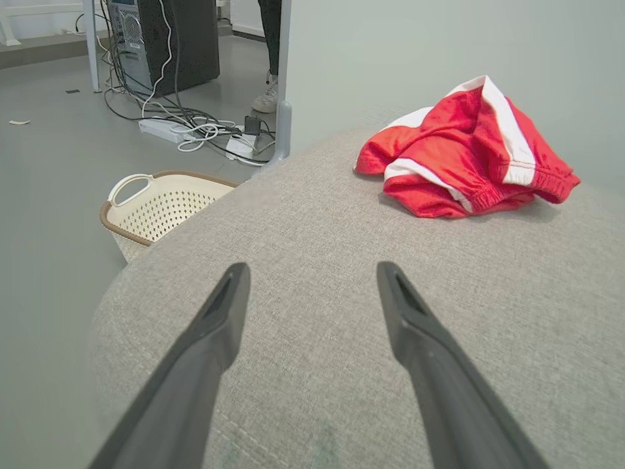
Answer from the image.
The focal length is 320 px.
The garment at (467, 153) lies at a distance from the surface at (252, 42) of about 2.487 metres.
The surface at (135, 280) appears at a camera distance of 0.223 metres.
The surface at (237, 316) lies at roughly 0.088 metres from the camera.
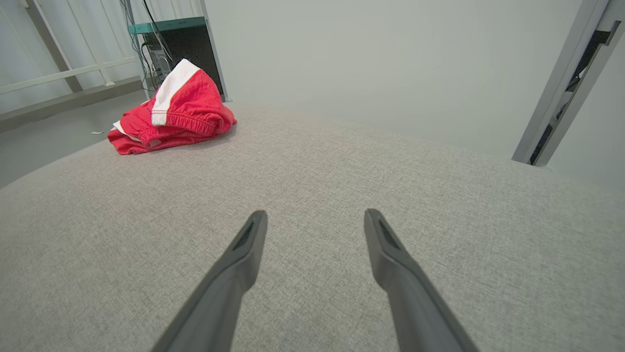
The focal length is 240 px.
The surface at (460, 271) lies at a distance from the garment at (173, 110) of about 0.340 metres.
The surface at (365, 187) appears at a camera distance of 0.223 metres.
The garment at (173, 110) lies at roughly 0.301 metres from the camera.
